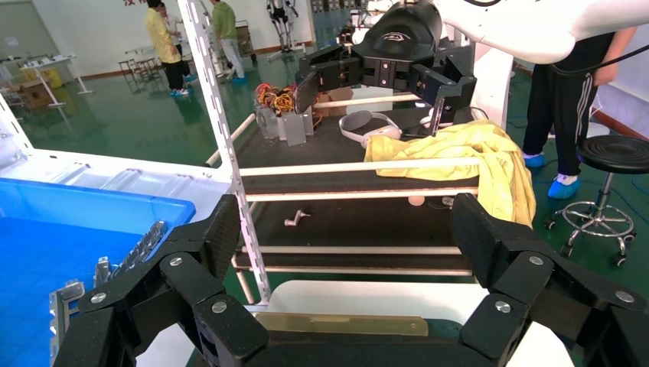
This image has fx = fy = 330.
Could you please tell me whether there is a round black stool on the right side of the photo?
Yes, there is.
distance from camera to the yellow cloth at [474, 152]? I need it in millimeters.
910
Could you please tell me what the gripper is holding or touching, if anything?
Nothing that I can see.
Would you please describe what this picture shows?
A black robot gripper is in the foreground of a workshop-like room with a green floor, with a blue bin on the left, a dark shelf holding a yellow cloth and headphones in the middle, and several people in the background.
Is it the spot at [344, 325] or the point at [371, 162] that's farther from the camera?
point at [371, 162]
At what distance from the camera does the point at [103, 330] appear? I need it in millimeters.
80
